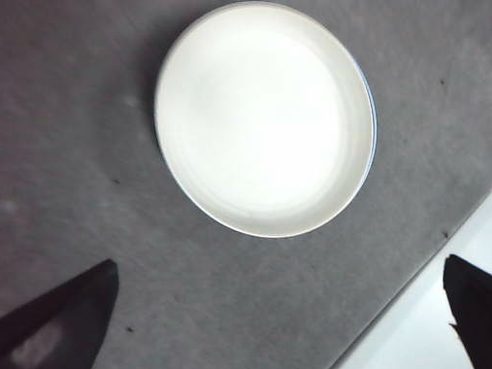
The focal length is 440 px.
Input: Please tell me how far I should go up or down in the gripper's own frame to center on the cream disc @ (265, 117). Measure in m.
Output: Down: 0.03 m.
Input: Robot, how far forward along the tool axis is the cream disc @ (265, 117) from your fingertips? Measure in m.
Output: 0.29 m.
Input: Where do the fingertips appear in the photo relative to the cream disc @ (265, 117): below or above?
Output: Below.
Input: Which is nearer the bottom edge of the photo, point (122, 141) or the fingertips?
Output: The fingertips.
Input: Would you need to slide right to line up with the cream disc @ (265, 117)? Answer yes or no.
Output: No.
